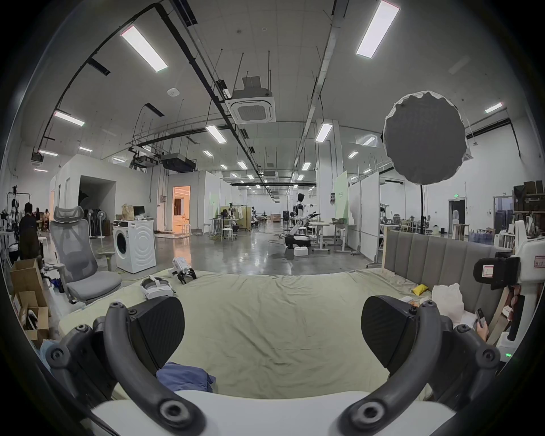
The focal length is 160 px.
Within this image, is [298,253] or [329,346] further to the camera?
[298,253]

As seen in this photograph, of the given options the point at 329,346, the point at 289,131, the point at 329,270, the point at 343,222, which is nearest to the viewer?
the point at 329,346

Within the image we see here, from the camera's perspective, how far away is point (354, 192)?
154.67 inches

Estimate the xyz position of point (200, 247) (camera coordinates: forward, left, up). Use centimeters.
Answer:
(442.5, 215.0, -87.8)

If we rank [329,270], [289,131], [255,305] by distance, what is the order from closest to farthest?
[255,305]
[329,270]
[289,131]

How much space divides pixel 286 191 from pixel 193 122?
215.77 inches

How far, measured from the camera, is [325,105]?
16.505 ft

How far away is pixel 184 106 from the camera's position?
185.51 inches

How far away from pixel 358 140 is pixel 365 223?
5.626m

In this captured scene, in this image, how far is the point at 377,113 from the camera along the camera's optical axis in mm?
4655

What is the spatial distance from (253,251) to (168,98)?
6.349 meters

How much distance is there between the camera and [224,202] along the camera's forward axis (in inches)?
298.57

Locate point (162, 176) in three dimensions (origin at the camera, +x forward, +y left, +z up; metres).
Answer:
(6.521, 5.427, 2.060)

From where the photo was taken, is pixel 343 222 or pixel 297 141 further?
pixel 297 141

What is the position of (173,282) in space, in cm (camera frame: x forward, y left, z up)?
(97.6, 72.8, -46.6)

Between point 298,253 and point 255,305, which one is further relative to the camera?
point 298,253

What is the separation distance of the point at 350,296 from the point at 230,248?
409.7 centimetres

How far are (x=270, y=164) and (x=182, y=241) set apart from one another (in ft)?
19.024

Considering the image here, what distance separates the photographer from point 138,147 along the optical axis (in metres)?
4.899

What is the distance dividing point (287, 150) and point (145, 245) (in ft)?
25.709

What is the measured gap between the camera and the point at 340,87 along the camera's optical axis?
12.728ft

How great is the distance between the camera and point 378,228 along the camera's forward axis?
102.34 inches

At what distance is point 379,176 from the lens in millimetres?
2567
